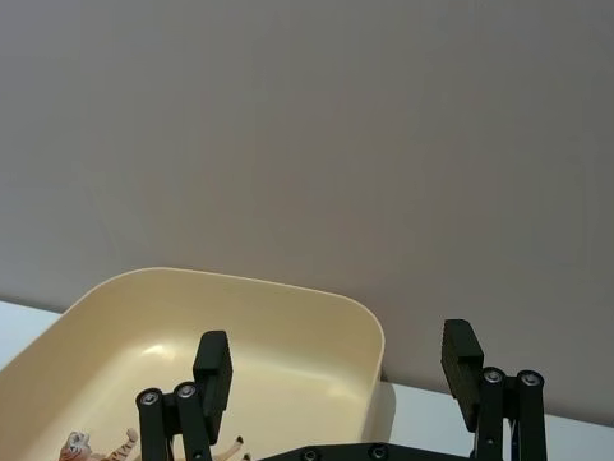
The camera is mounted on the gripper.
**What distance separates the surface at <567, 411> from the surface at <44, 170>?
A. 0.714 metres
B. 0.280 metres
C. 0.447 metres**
C

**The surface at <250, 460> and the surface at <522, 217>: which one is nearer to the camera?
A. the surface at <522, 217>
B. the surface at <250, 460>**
A

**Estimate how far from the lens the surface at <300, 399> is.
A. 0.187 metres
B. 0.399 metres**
B

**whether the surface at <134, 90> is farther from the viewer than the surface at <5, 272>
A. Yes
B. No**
B

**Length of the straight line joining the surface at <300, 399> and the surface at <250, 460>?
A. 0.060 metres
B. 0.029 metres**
A

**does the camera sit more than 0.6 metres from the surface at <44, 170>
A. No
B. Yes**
A

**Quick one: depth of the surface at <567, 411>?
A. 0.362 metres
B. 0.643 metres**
A

